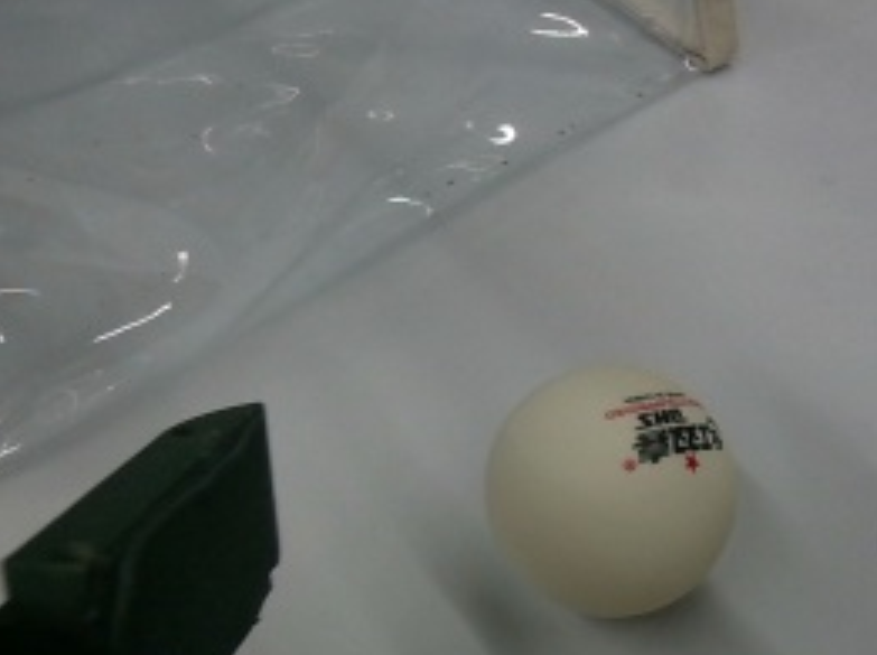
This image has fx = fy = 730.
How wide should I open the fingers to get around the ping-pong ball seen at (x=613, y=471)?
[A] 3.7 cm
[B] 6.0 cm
[A] 3.7 cm

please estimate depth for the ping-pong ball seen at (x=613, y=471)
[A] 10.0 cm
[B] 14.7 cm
[A] 10.0 cm

